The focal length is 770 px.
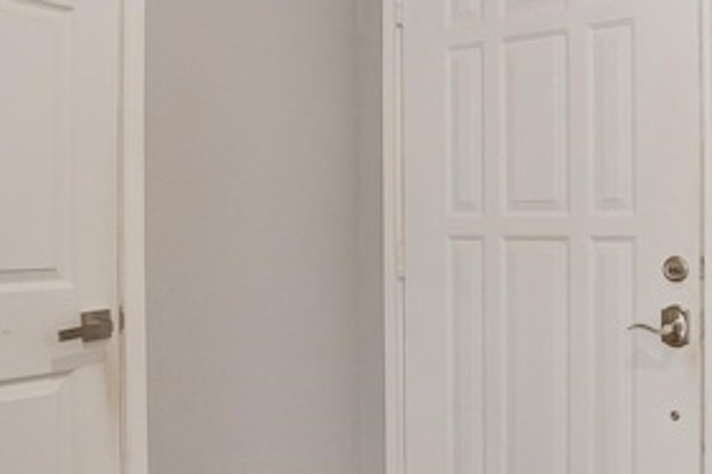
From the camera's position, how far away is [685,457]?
1.82 m

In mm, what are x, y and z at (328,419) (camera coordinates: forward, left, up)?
(2434, 73, -563)

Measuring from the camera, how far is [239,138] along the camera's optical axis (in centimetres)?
218

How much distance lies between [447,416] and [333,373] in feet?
1.26

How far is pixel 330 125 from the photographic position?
2436mm

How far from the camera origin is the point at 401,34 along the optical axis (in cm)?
240

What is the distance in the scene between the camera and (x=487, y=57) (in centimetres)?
218

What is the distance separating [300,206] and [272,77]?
381 millimetres

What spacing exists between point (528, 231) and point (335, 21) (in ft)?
3.01

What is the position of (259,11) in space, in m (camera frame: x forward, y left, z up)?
(2.23, 0.26, 0.63)

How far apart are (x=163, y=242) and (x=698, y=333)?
134cm

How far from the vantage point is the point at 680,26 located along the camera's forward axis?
1796 mm

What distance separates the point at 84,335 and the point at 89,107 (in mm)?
519

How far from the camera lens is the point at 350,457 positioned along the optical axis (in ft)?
8.23

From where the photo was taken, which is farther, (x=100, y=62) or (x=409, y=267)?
(x=409, y=267)

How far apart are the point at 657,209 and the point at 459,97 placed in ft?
2.28

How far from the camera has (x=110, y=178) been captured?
1917 mm

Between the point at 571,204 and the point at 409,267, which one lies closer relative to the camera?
the point at 571,204

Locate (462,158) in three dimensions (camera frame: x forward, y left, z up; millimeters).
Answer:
(2260, -322, 233)

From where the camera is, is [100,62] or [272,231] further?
[272,231]

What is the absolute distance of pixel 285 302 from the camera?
2303mm
